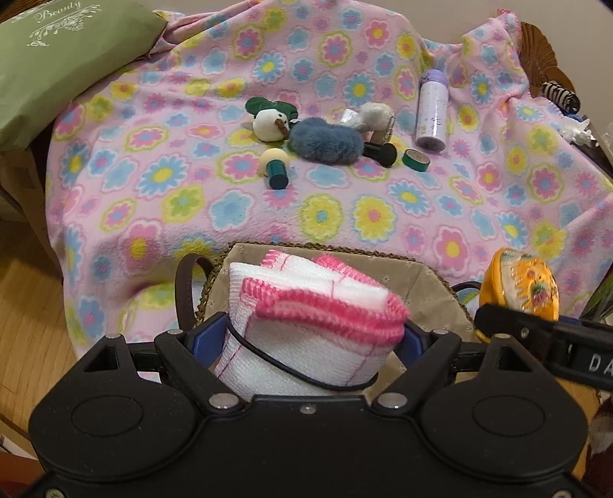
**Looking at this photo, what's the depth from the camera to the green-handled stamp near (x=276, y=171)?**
about 32.0 cm

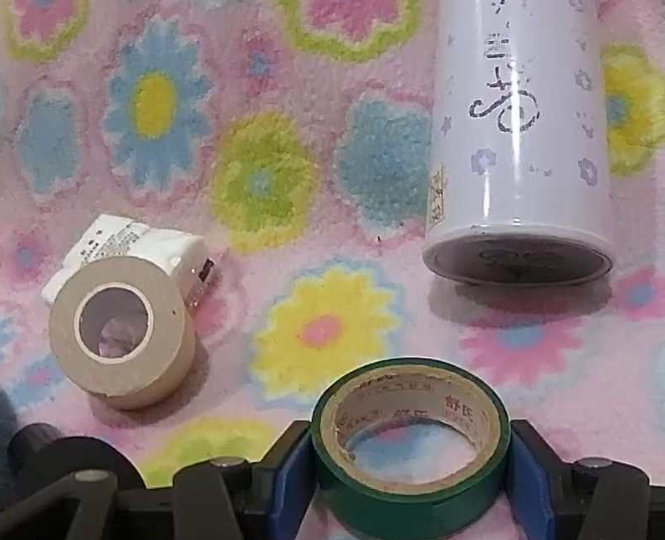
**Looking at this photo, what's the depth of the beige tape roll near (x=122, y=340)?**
about 20.1 cm

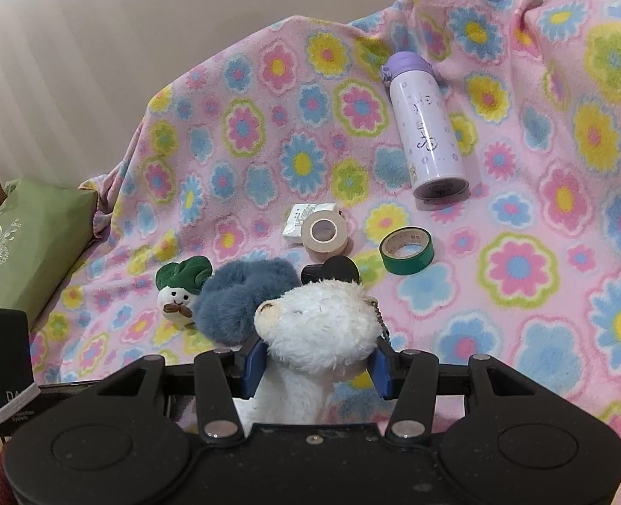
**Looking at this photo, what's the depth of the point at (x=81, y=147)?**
about 52.3 cm

